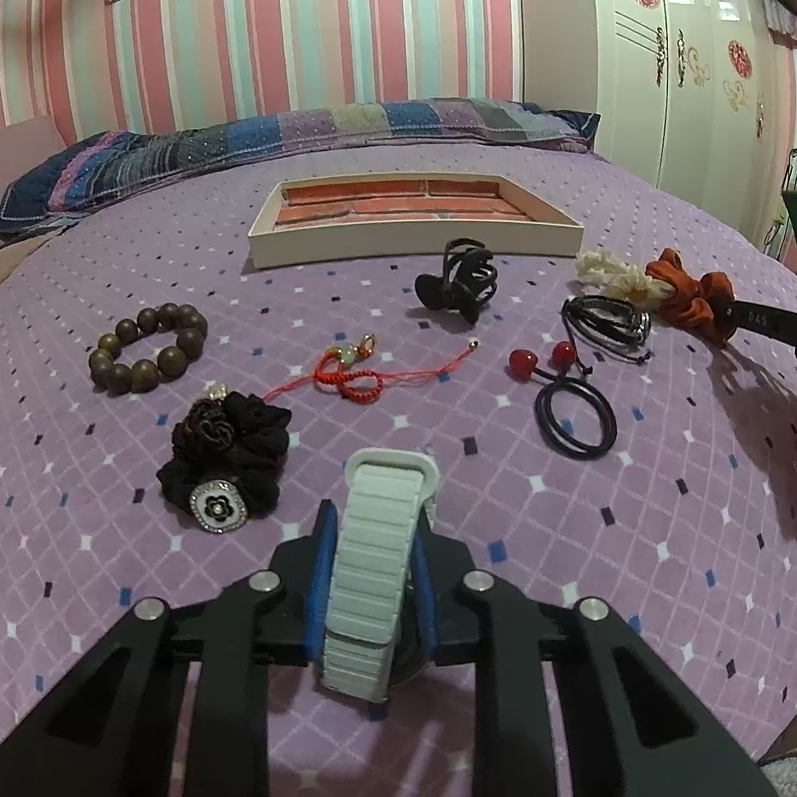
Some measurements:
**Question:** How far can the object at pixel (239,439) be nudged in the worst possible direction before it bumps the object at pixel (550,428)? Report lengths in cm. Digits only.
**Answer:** 11.6

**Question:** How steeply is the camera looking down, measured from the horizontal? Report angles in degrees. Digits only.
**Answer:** 44

